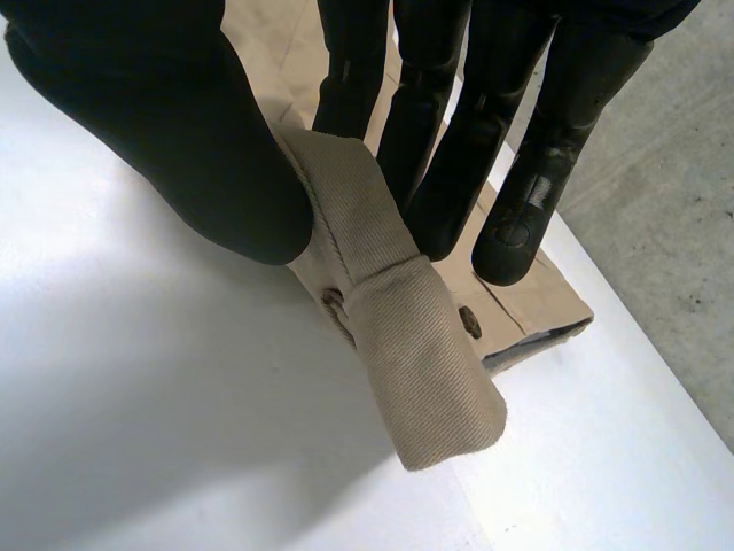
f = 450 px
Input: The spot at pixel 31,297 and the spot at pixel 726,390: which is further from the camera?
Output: spot at pixel 726,390
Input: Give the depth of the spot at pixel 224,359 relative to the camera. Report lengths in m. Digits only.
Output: 0.176
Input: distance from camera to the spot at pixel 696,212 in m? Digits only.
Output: 0.596
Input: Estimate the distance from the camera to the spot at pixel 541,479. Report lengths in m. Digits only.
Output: 0.263
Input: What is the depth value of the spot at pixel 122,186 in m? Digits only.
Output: 0.194
